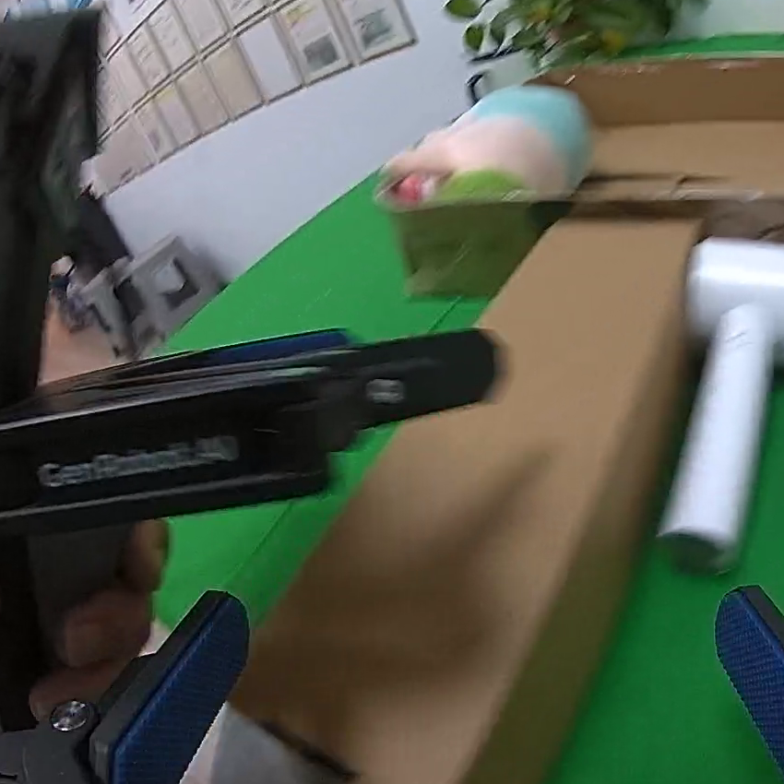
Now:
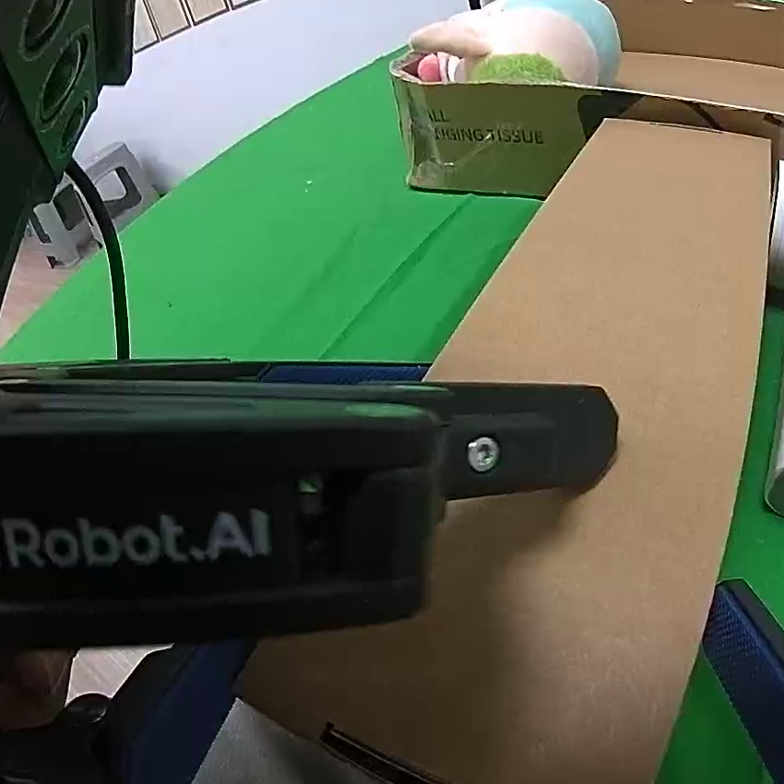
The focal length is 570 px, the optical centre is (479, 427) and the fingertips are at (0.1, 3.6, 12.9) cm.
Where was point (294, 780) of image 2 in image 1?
out of view
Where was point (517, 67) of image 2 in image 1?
[480, 181]
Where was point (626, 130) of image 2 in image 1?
[566, 232]
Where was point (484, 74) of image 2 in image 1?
[451, 191]
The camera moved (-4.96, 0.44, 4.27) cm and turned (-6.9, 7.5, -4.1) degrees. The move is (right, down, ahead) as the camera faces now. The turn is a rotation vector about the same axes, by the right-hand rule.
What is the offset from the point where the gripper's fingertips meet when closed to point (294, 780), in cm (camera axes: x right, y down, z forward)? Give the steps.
Match in image 1: out of view, so can't triangulate
Depth: about 24.5 cm
Right of the camera: about -9.7 cm
Down from the camera: about 18.5 cm
Offset = (right, down, depth) - fingertips = (-9.7, 18.5, 24.5) - (0.1, 3.6, 12.9) = (-9.8, 14.9, 11.6) cm
Would the fingertips close on that exact spot? no
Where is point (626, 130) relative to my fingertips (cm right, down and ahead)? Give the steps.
Match in image 1: (566, 232)
Lens distortion: too large to triangulate
Depth: about 22.0 cm
Right of the camera: about 6.5 cm
Down from the camera: about -13.1 cm
Offset = (right, down, depth) - fingertips = (6.5, -13.1, 22.0) - (0.1, 3.6, 12.9) = (6.4, -16.7, 9.1) cm
Would the fingertips close on that exact spot? no
